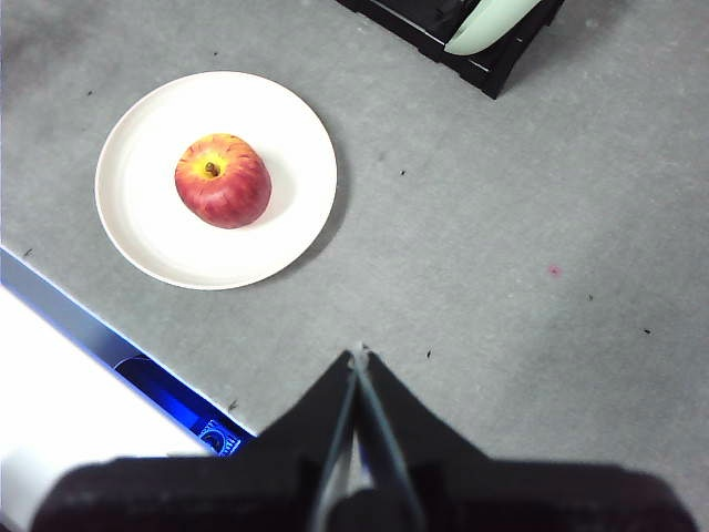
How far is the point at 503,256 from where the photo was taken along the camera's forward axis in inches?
17.14

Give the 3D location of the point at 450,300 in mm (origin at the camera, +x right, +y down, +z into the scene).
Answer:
(74, 31, 424)

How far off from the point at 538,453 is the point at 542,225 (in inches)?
7.52

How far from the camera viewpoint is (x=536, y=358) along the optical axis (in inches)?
16.22

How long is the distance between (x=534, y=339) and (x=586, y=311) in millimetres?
52

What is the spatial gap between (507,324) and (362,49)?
0.972 ft

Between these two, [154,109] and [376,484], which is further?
[154,109]

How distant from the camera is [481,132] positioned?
0.468 metres

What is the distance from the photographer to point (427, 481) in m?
0.066

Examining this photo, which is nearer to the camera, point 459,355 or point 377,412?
point 377,412

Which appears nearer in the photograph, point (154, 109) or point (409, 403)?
point (409, 403)

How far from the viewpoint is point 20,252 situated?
423 mm

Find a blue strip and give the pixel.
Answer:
(165, 389)

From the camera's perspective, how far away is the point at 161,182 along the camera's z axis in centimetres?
43.7

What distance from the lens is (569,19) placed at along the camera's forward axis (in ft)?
1.656

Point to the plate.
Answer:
(144,238)

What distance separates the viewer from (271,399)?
0.398 meters

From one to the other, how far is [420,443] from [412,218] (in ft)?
1.207

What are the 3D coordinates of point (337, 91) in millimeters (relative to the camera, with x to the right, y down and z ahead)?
(-25, -165, 477)
